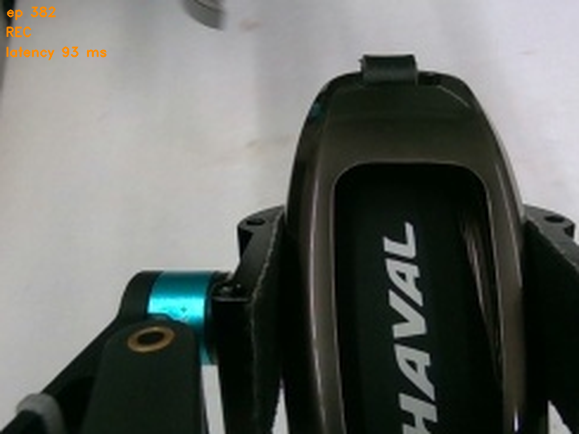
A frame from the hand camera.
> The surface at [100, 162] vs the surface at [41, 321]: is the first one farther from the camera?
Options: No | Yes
Yes
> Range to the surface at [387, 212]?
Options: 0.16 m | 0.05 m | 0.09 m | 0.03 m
0.09 m
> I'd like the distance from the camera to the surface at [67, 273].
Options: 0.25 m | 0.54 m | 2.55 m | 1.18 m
0.25 m
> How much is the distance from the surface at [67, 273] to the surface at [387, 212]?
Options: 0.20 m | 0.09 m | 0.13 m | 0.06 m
0.20 m
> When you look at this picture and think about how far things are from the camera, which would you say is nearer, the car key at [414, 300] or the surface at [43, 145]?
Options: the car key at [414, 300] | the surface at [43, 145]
the car key at [414, 300]
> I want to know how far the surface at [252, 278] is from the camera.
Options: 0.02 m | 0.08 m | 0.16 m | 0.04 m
0.08 m
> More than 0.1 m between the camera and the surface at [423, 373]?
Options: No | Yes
No
